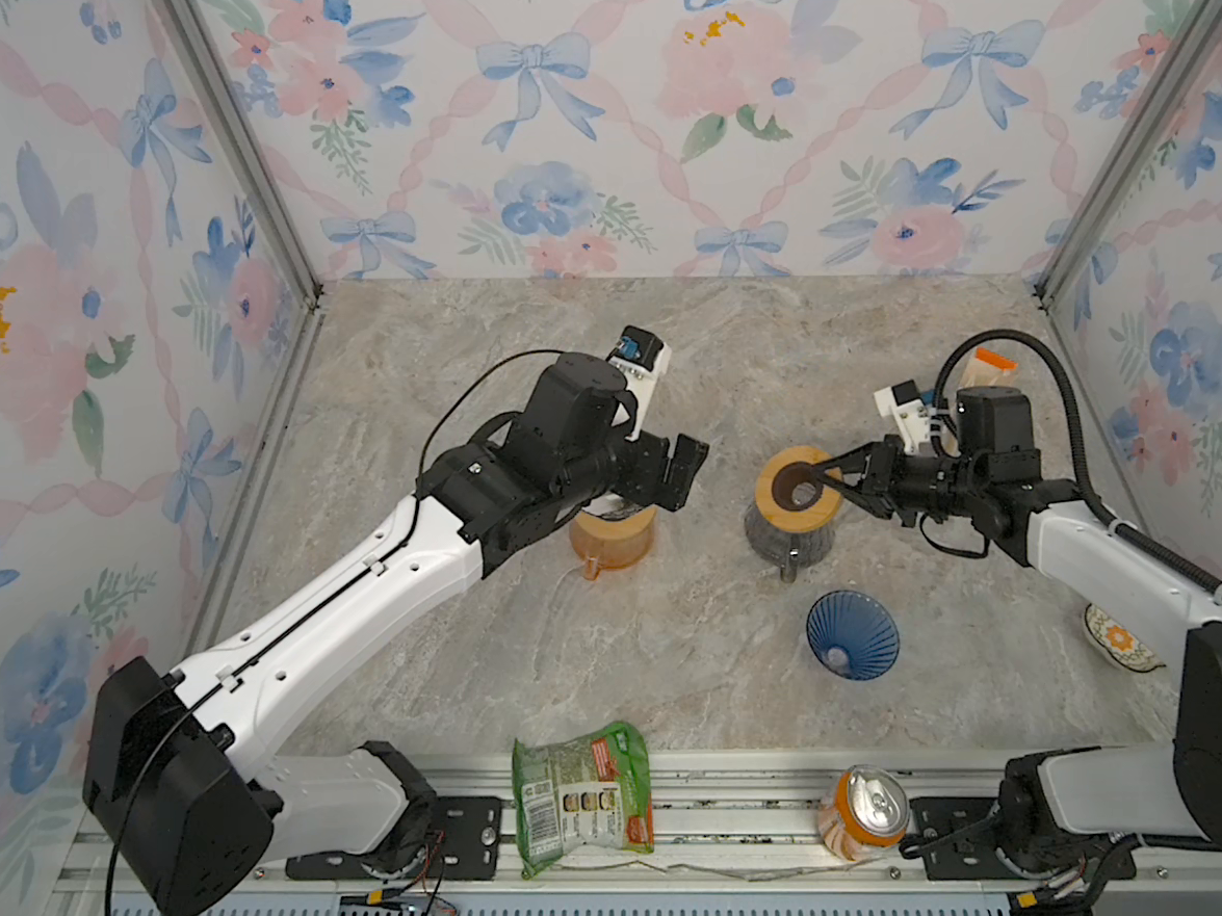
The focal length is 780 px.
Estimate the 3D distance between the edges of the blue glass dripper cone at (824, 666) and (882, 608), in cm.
9.9
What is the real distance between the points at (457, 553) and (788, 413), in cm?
67.5
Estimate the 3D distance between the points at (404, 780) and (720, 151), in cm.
83.8
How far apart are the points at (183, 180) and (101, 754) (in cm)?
71.8
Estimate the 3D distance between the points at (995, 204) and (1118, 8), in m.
0.296
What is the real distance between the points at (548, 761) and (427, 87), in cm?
81.5
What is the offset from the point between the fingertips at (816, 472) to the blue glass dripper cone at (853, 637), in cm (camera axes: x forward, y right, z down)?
-1.6, 3.6, 17.8
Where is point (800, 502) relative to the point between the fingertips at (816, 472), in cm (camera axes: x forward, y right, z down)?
-0.7, -2.0, 3.2
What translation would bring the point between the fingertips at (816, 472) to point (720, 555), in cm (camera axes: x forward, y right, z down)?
8.5, -9.8, 11.3
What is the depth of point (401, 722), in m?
0.824
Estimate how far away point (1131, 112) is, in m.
1.030
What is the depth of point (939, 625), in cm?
89.5
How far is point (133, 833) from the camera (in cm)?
42.0
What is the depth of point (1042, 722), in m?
0.829
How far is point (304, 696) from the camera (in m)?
0.437
